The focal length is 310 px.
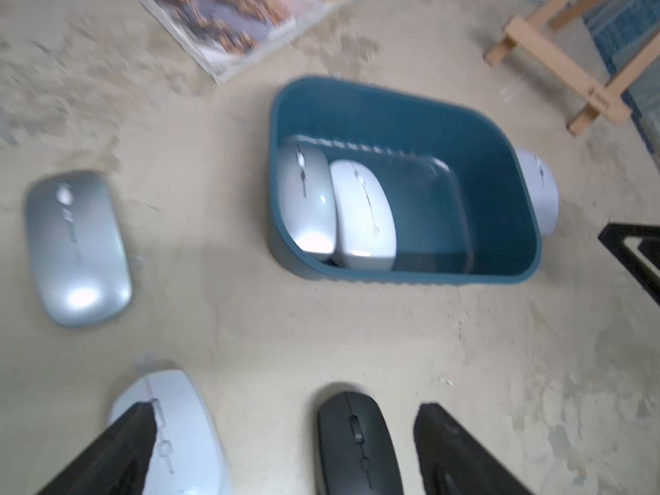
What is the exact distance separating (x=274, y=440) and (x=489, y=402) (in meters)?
0.20

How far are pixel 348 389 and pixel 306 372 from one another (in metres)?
0.04

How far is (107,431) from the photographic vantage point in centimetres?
7.3

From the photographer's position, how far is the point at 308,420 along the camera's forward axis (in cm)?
23.3

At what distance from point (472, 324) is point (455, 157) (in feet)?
0.53

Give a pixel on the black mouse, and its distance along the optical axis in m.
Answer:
(357,452), 0.219 m

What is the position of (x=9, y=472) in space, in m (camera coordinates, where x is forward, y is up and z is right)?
(0.156, -0.121, -0.183)

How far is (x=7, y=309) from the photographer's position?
174mm

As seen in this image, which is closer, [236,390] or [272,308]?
[236,390]

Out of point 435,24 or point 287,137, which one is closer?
point 287,137

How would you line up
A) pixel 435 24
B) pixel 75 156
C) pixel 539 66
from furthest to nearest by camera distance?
pixel 539 66 > pixel 435 24 > pixel 75 156

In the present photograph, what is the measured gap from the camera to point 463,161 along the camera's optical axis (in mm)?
349

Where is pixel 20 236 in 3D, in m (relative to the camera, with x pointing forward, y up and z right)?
(0.186, 0.007, -0.212)

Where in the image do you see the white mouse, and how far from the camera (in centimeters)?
[541,189], 38.1 centimeters

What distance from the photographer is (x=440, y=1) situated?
46.1 centimetres

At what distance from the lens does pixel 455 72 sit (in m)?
0.42

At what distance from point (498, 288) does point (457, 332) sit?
0.240 feet

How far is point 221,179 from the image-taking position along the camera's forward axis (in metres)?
0.26

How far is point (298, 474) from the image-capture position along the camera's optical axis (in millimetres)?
220
